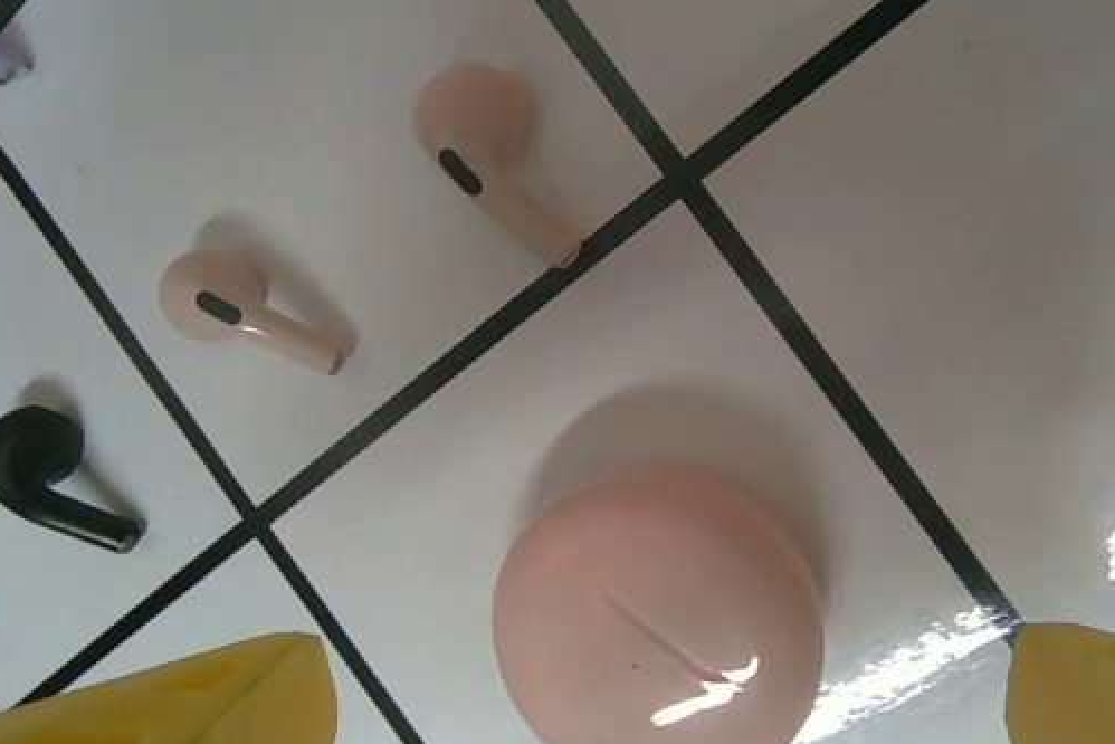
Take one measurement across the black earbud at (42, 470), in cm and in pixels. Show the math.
Physical size: about 2.8 cm
Opposite edges: (7, 415), (88, 541)
Size in pixels = sqrt((88 - 7)^2 + (541 - 415)^2) = 150 px
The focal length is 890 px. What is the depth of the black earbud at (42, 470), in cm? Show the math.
Distance = focal length * physical size / size in pixels = 890 * 2.8 / 150 = 16.6 cm
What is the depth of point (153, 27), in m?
0.15
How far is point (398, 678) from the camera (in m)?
0.16
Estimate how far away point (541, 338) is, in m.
0.14
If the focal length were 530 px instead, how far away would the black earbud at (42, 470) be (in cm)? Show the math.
Distance = focal length * physical size / size in pixels = 530 * 2.8 / 150 = 9.9 cm
